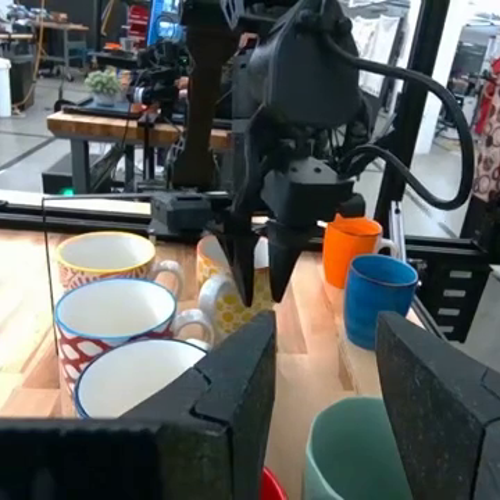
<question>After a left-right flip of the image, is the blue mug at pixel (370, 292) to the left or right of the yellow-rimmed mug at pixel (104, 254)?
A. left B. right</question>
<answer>A.</answer>
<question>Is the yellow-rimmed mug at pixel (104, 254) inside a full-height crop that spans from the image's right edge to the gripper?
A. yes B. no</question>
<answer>B.</answer>
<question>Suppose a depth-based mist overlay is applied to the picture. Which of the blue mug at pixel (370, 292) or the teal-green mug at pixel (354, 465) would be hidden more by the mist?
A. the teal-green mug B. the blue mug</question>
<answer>B.</answer>
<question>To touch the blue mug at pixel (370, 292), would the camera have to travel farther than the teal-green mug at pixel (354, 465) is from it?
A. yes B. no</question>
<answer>A.</answer>
